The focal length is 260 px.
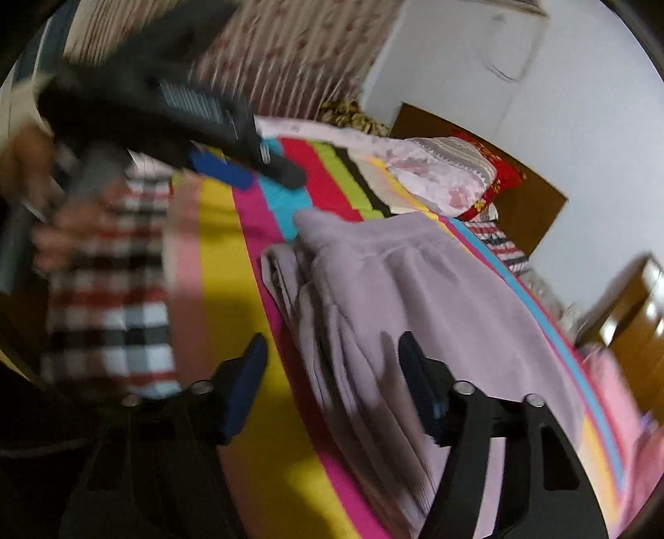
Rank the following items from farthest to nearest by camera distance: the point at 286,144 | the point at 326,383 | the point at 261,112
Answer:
the point at 261,112
the point at 286,144
the point at 326,383

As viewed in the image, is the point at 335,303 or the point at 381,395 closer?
the point at 381,395

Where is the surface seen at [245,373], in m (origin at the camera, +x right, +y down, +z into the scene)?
(-0.031, 0.036, 0.084)

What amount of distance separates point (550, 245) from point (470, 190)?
2.226ft

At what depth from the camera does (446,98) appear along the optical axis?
4.804ft

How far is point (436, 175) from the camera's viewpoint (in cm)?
110.0

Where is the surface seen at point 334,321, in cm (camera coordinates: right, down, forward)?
(0.1, 2.4, 12.9)

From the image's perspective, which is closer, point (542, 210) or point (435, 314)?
point (435, 314)

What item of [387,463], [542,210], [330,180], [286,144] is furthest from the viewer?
[542,210]

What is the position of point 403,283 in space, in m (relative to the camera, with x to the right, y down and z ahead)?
(0.047, 0.006, 0.168)

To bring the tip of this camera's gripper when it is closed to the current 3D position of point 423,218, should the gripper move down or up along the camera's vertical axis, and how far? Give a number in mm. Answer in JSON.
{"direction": "up", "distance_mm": 91}

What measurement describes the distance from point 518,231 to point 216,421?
168.8cm

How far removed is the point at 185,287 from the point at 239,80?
195.9cm

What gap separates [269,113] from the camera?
1.738 meters

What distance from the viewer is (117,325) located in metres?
0.263

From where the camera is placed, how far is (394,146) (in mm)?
1361

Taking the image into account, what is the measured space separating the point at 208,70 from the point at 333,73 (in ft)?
3.422

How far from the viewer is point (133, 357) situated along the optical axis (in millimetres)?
250

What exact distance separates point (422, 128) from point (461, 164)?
802 mm

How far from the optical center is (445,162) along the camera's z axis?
1.170 meters

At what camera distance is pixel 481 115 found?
1.295 meters

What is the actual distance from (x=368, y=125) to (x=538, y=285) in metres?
1.686

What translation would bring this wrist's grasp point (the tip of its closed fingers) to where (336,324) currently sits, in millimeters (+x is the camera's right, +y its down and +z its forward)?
(1, -11, -1)

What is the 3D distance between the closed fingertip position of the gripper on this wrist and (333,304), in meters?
0.021

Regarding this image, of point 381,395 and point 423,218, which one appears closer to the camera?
point 381,395

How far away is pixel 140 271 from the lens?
335 mm

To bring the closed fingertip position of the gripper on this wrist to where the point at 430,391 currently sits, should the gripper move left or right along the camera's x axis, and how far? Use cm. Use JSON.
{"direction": "right", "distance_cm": 3.0}
